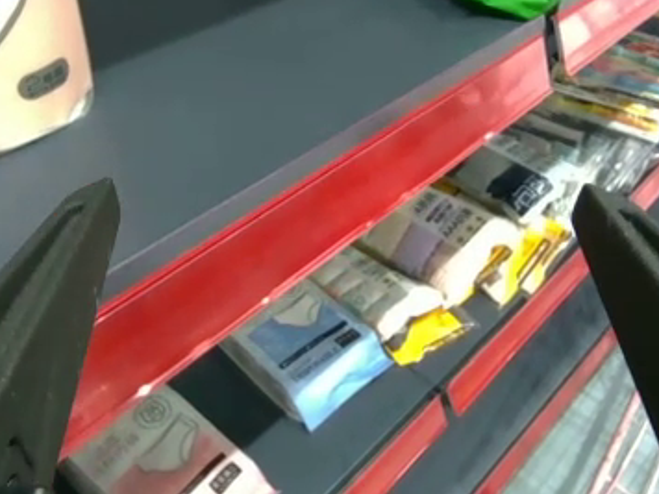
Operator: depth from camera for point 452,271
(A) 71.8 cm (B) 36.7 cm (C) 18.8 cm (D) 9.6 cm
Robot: A
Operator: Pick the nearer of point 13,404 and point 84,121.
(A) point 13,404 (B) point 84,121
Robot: A
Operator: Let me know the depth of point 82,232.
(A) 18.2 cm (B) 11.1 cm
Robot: B
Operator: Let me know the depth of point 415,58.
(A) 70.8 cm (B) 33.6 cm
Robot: B
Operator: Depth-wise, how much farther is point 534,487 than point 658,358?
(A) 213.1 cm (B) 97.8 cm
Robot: B
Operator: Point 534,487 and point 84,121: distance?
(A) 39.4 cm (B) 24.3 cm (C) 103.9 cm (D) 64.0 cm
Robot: C
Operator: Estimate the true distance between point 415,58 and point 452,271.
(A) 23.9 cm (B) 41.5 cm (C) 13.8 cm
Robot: B
